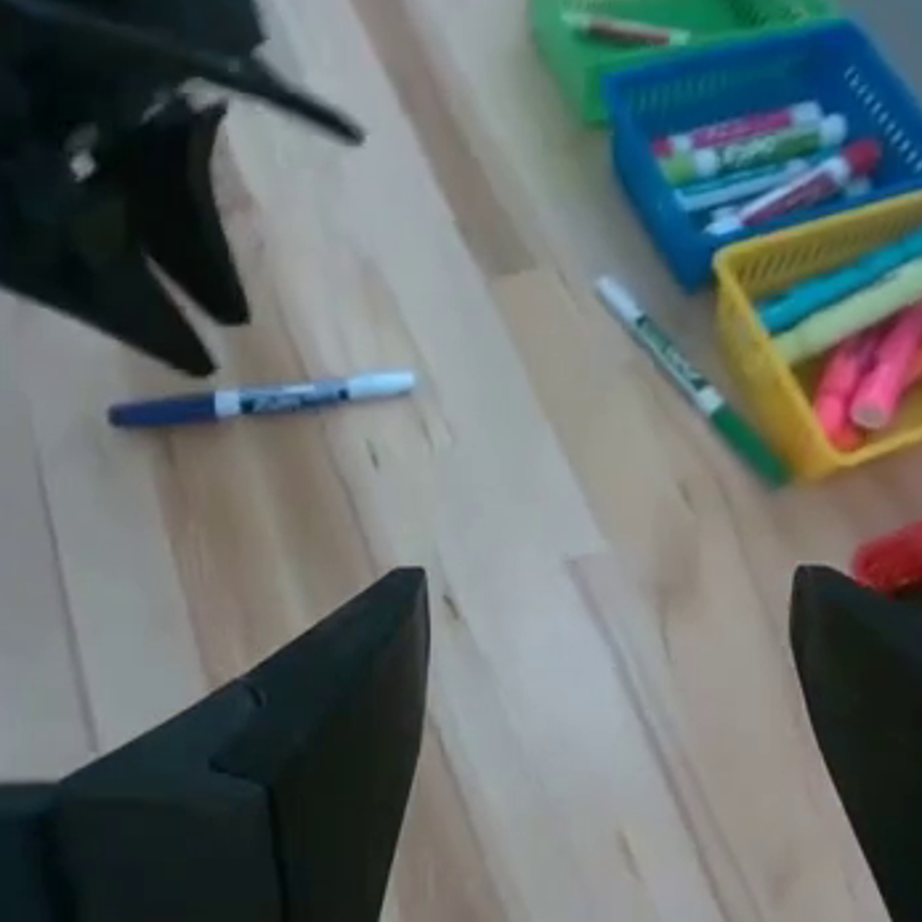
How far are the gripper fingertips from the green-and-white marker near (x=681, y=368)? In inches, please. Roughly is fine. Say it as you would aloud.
Thirteen inches

